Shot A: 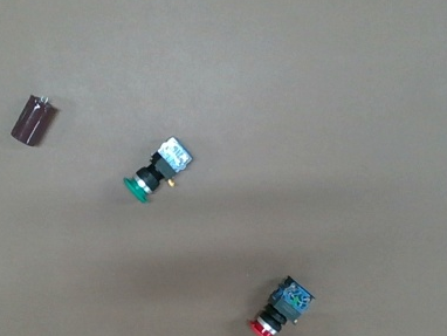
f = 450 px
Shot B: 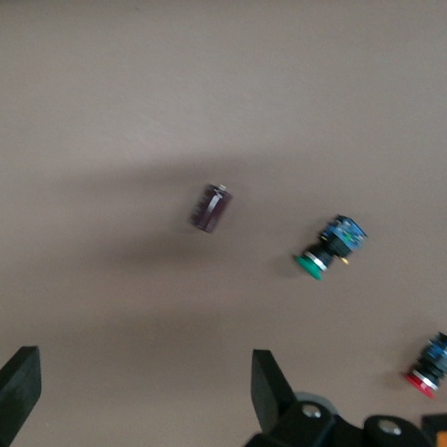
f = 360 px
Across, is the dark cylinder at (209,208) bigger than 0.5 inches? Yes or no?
Yes
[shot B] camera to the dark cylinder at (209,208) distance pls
The camera is 16.3 inches from the dark cylinder at (209,208).
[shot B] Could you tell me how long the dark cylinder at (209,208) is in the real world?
close to 2.2 inches
